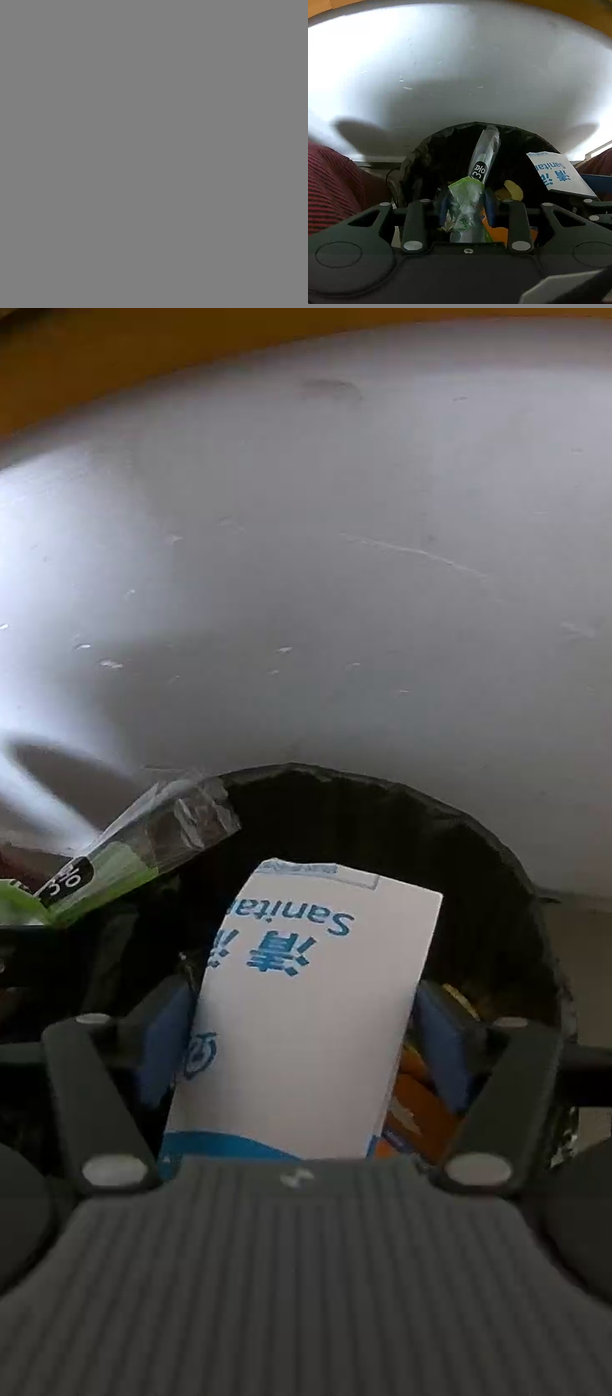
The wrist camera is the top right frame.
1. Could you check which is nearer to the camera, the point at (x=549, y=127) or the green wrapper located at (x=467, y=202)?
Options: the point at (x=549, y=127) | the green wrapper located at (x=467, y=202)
the green wrapper located at (x=467, y=202)
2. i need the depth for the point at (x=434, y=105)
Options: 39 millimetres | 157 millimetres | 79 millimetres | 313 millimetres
313 millimetres
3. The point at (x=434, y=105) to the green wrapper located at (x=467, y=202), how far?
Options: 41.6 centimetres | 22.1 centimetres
22.1 centimetres
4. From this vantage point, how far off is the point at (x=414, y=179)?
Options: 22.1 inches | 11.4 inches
11.4 inches
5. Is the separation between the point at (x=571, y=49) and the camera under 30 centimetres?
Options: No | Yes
Yes
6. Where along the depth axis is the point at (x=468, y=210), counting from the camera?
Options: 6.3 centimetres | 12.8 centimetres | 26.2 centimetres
12.8 centimetres
